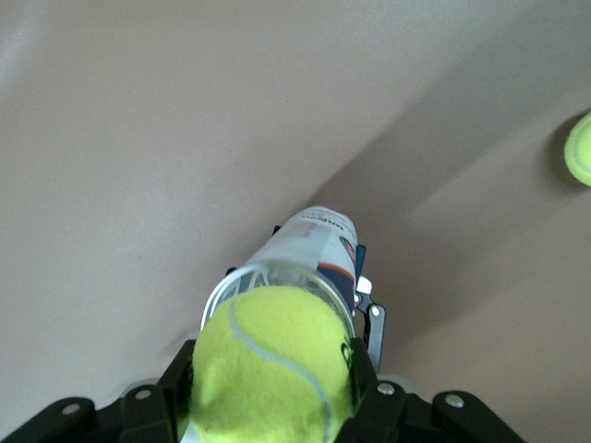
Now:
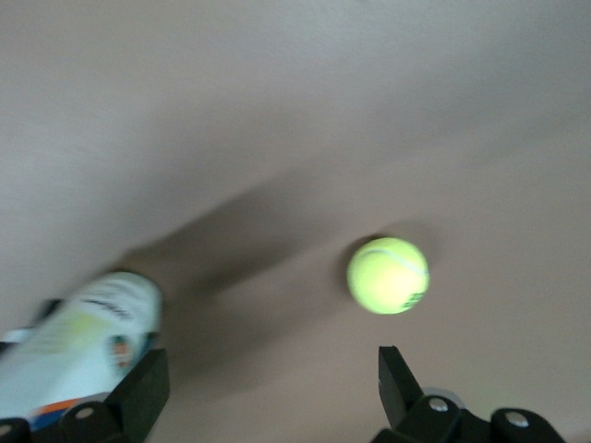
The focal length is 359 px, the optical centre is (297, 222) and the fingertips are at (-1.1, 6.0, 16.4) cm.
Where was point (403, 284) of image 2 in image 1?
out of view
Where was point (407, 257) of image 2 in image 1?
out of view
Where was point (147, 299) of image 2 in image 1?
[346, 220]
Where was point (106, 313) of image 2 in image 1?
[325, 221]
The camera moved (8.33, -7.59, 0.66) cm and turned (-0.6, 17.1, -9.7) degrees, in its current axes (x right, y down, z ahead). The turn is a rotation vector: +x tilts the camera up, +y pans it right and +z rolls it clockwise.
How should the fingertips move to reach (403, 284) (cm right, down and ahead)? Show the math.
Match in image 1: out of view, so can't triangulate
Estimated depth ≈ 29.8 cm
Right of the camera = (x - centre x) × depth / focal length = (403 - 297) × 29.8 / 359 = 8.8 cm
Down from the camera = (y - centre y) × depth / focal length = (284 - 222) × 29.8 / 359 = 5.1 cm
From the fingertips = (right, down, depth) - fingertips = (8.8, 5.1, 29.8) - (-1.1, 6.0, 16.4) = (9.9, -0.9, 13.4) cm
If I closed now, would that point be between the fingertips? no
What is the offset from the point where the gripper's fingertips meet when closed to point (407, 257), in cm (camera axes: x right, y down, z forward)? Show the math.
Match in image 1: out of view, so can't triangulate
Estimated depth ≈ 30.7 cm
Right of the camera = (x - centre x) × depth / focal length = (407 - 297) × 30.7 / 359 = 9.4 cm
Down from the camera = (y - centre y) × depth / focal length = (257 - 222) × 30.7 / 359 = 3.0 cm
From the fingertips = (right, down, depth) - fingertips = (9.4, 3.0, 30.7) - (-1.1, 6.0, 16.4) = (10.5, -3.0, 14.3) cm
If I closed now, would that point be between the fingertips? no
